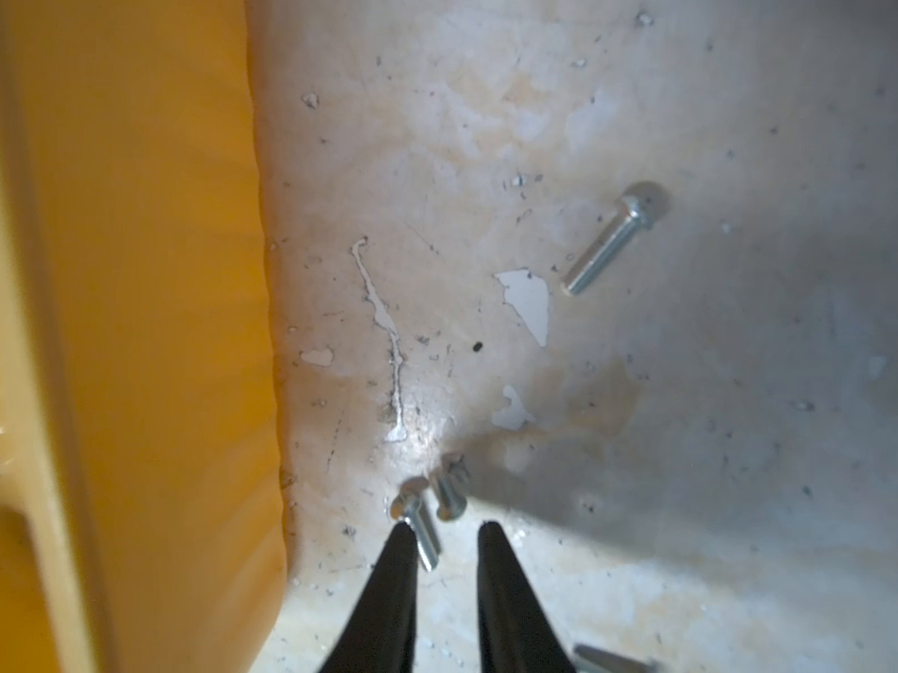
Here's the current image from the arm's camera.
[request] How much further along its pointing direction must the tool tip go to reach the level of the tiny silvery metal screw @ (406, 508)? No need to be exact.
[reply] ~2 centimeters
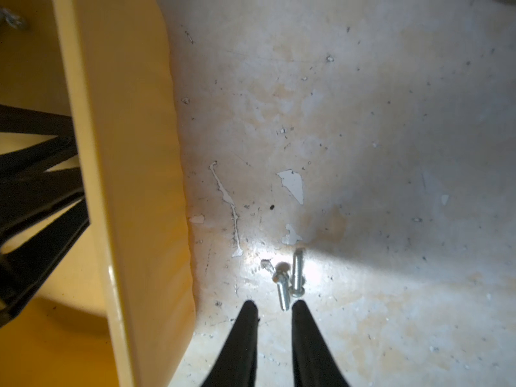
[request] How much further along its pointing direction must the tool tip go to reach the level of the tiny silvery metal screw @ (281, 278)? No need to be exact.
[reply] ~3 centimeters
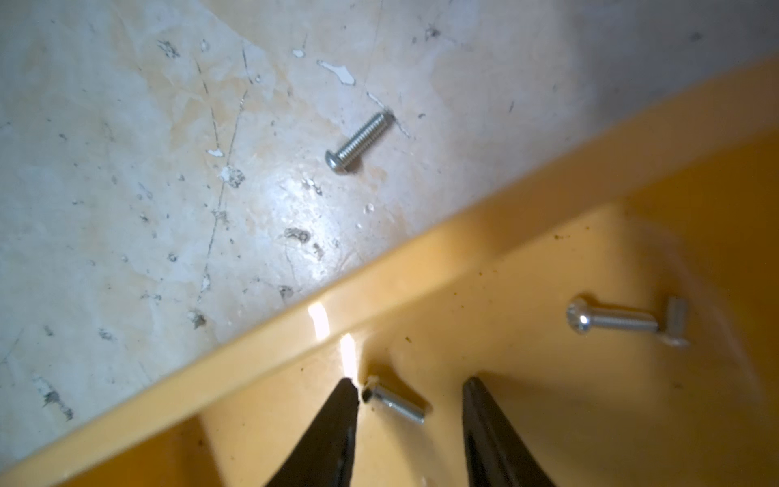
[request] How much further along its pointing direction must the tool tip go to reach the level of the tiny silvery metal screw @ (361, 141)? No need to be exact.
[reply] ~3 centimeters
